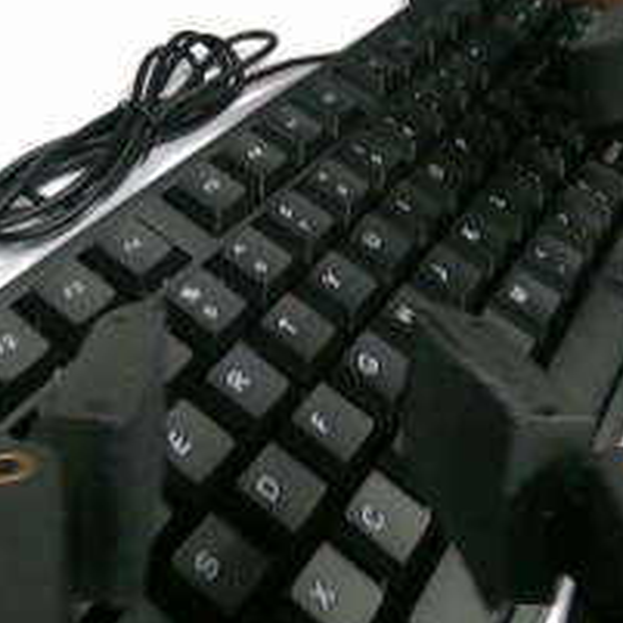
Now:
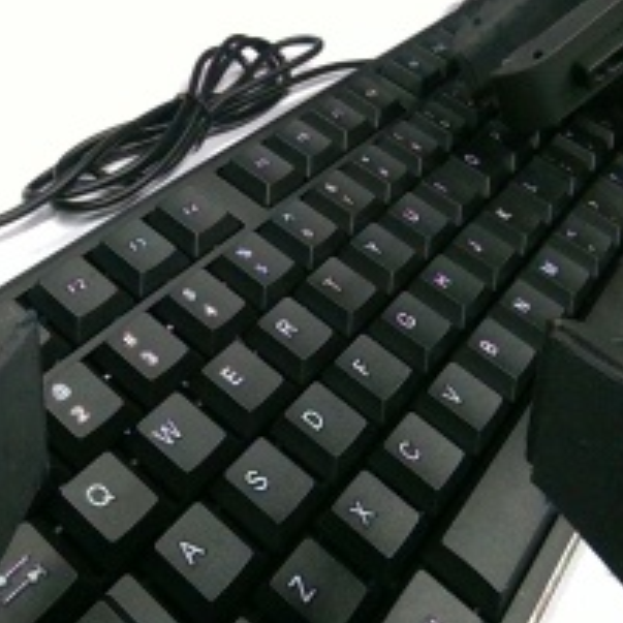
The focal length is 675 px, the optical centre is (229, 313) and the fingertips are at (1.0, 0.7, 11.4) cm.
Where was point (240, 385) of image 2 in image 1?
[188, 453]
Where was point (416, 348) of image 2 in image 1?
[379, 396]
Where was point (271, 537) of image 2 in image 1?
out of view
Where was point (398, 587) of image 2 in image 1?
out of view
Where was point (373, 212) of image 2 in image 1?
[332, 238]
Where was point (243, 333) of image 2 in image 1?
[191, 390]
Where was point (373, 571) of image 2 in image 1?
out of view
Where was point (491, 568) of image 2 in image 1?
out of view
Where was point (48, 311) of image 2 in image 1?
out of view
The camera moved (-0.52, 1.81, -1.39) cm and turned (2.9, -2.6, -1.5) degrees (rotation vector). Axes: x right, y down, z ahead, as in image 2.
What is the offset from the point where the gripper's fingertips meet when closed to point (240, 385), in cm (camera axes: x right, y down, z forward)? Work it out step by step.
Same point in image 1: (188, 453)
Lens distortion: small
With the camera's turn undone = (188, 453) rotated by (-2.9, 2.6, 1.5) degrees = (214, 488)
Shift in y = 488 − 385 = 103 px
Pixels from centre = 488 − 313 = 175 px
Depth = (focal length × move down − pixels from centre × move ahead) / shift = (675 × 1.81 − 175 × (-1.39)) / 103 = (1221.75 − (-243.25)) / 103 = 1465 / 103 = 14.2 cm
Right of the camera = (x − centre x) × depth / focal length = (240 − 229) × 14.2 / 675 = 0.2 cm
Down from the camera = (y − centre y) × depth / focal length = (385 − 313) × 14.2 / 675 = 1.5 cm
Offset = (right, down, depth) − fingertips = (0.2, 1.5, 14.2) − (1.0, 0.7, 11.4) = (-0.8, 0.8, 2.8) cm
Between the fingers? no
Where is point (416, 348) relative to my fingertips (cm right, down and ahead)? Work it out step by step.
Same point in image 1: (379, 396)
Lens distortion: small
With the camera's turn undone = (379, 396) rotated by (-2.9, 2.6, 1.5) degrees = (410, 436)
Shift in y = 436 − 348 = 88 px
Pixels from centre = 436 − 313 = 123 px
Depth = (focal length × move down − pixels from centre × move ahead) / shift = (675 × 1.81 − 123 × (-1.39)) / 88 = (1221.75 − (-170.97)) / 88 = 1392.72 / 88 = 15.8 cm
Right of the camera = (x − centre x) × depth / focal length = (416 − 229) × 15.8 / 675 = 4.4 cm
Down from the camera = (y − centre y) × depth / focal length = (348 − 313) × 15.8 / 675 = 0.8 cm
Offset = (right, down, depth) − fingertips = (4.4, 0.8, 15.8) − (1.0, 0.7, 11.4) = (3.4, 0.1, 4.4) cm
Between the fingers? no
